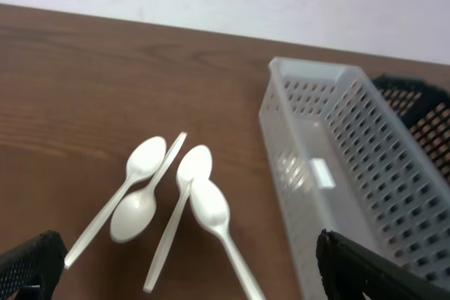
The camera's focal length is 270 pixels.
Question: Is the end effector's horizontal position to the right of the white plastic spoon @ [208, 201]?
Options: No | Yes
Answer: No

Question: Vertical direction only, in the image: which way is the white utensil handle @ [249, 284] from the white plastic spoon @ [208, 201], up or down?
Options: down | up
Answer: down

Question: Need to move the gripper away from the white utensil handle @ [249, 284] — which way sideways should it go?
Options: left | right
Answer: left

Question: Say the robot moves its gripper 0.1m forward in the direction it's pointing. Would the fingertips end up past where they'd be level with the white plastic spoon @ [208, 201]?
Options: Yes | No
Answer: No

